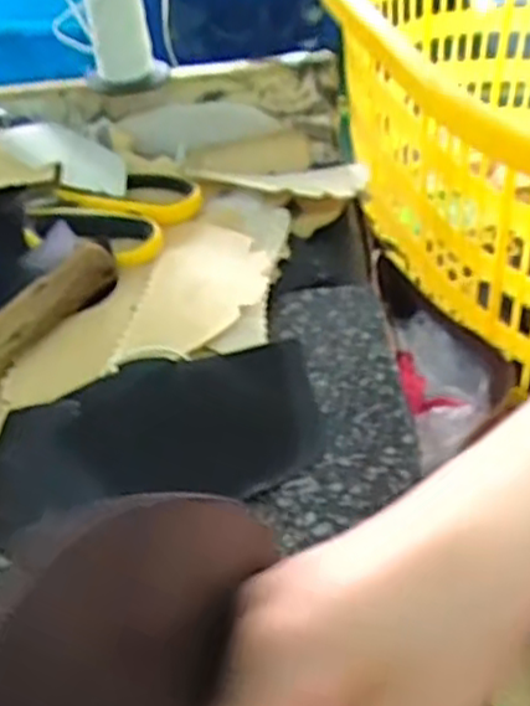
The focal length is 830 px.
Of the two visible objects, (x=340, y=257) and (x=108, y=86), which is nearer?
(x=340, y=257)

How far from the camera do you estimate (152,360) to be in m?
0.430

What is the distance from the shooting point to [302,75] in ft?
1.996

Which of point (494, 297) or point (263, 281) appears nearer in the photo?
point (263, 281)

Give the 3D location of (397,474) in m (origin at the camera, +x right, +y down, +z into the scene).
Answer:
(0.065, 0.059, 0.405)

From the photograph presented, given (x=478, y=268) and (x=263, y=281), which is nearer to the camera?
(x=263, y=281)

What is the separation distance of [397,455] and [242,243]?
17.2cm

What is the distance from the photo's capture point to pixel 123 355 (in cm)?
43.5

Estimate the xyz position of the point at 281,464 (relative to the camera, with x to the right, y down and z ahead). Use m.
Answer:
(0.008, 0.056, 0.414)

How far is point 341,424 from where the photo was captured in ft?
1.419

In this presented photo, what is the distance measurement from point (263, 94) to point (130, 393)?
0.306 meters

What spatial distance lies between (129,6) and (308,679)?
49.8cm

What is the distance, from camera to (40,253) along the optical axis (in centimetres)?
52.1

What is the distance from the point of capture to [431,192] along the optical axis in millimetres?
644

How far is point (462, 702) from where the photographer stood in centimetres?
21.0

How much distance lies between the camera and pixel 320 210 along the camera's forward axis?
584 millimetres

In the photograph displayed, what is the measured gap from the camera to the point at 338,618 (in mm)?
206

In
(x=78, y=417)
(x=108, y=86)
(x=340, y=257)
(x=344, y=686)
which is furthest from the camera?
(x=108, y=86)

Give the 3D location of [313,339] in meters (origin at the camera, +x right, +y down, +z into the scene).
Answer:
(0.028, -0.008, 0.484)

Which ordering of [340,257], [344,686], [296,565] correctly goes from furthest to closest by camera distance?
[340,257] > [296,565] > [344,686]

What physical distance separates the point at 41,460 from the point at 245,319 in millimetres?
135

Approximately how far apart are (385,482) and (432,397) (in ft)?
0.600

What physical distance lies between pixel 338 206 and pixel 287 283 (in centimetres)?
10.1
